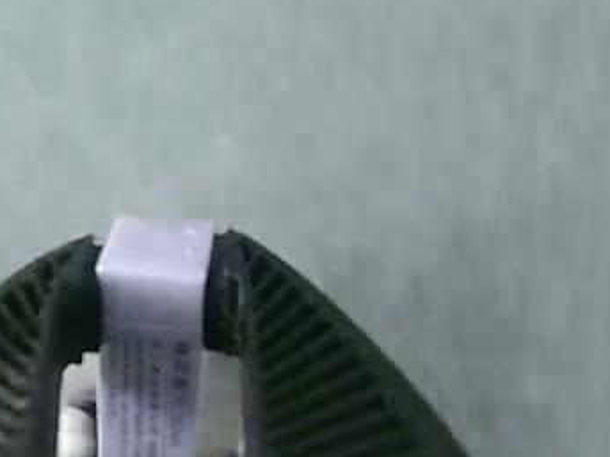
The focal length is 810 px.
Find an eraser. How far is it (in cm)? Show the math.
Location: (153, 411)
Edge pixels: (99, 386), (198, 393)
Size in pixels = sqrt((198 - 99)**2 + (393 - 386)**2) = 99 px
True size ~ 1.7 cm
Distance = focal length * true size / size in pixels = 810 * 1.7 / 99 = 13.9 cm
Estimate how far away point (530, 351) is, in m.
0.317
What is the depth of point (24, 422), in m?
0.093
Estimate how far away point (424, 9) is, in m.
0.387
